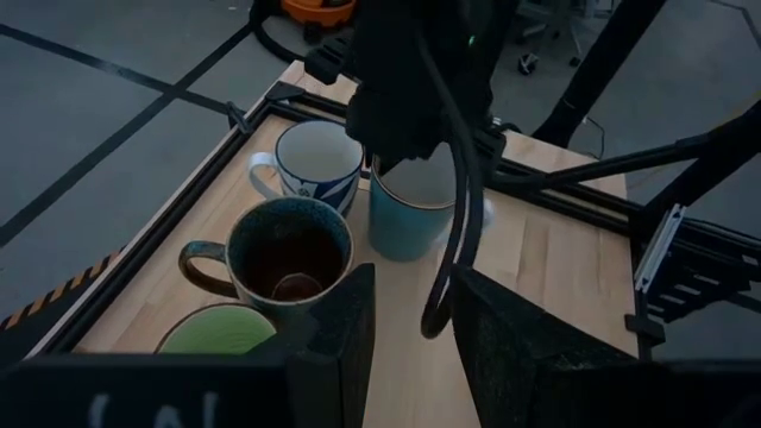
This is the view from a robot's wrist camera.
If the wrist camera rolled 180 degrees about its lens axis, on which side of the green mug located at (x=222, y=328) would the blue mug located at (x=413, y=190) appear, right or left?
Left.
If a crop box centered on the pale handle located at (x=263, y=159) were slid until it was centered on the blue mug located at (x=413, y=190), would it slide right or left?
Right.
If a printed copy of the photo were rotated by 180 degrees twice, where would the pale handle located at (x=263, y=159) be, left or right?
Left.
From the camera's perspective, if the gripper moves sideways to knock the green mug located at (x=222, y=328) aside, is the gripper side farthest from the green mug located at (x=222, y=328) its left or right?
Right.
